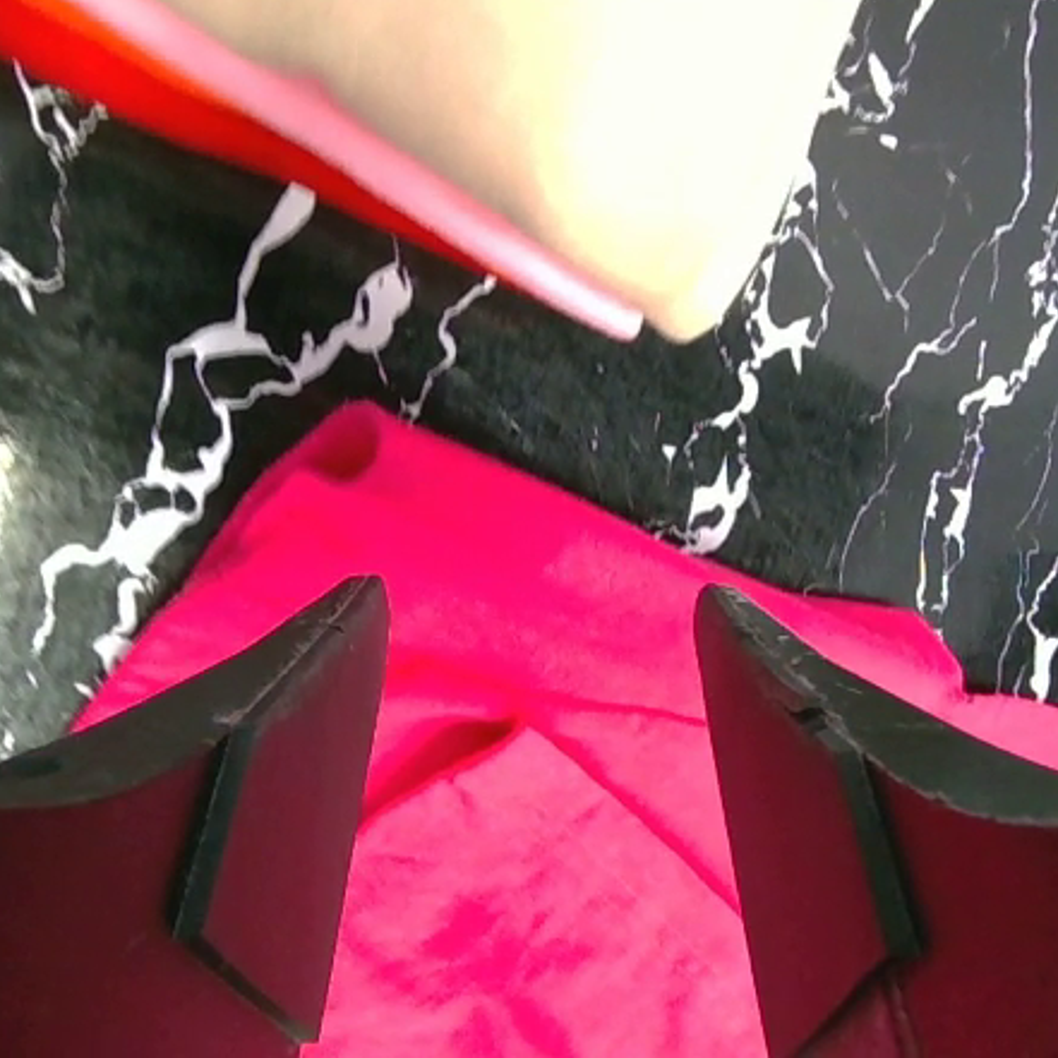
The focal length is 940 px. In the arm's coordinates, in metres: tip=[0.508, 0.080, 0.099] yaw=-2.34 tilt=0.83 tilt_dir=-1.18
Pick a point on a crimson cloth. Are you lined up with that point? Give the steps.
Crimson cloth: at (540, 891)
Spot straight below the gripper: (406, 533)
Error right in the picture ≈ 0.035 m
Error up in the picture ≈ -0.097 m
Picture right, in the arm's axes = (cos(yaw), sin(yaw)) = (cos(-2.34), sin(-2.34)) = (-0.696, -0.718)
Picture up, in the arm's axes = (-sin(yaw), cos(yaw)) = (0.718, -0.696)
Move = error right * picture right + error up * picture up = 0.035 * (-0.696, -0.718) + (-0.097) * (0.718, -0.696) = (-0.094, 0.042) m
Goal = tip + move = (0.508, 0.080) + (-0.094, 0.042) = (0.414, 0.122) m
Distance to move = sqrt((-0.094)^2 + 0.042^2) = 0.103 m
Lined up (within 0.02 m)? 0.103 >= 0.02, so no
